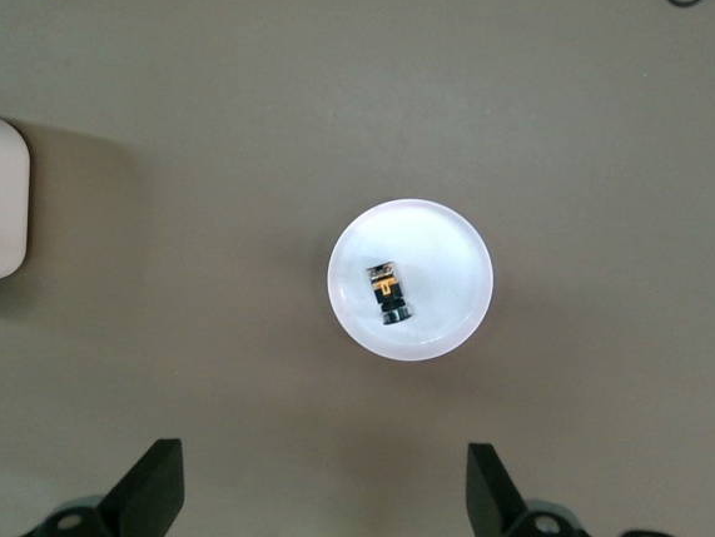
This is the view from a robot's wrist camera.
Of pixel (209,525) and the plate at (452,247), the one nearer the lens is the plate at (452,247).
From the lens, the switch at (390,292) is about 542 mm away.
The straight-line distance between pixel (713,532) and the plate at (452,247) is 459 mm.
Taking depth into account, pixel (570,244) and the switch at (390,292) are 207 mm apart.
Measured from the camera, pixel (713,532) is 558 mm away.
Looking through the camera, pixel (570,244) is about 535 mm away.
